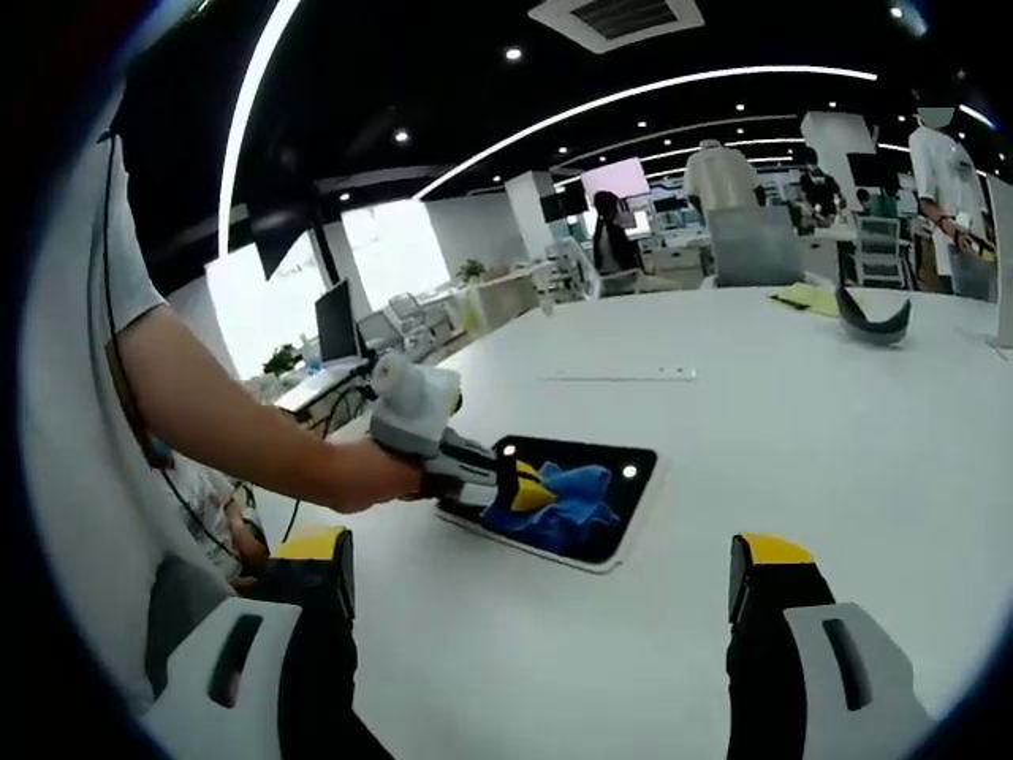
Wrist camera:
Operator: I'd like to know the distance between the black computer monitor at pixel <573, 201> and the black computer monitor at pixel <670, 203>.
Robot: 283.1 centimetres
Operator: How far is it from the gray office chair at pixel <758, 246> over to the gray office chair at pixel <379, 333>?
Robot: 341.7 centimetres
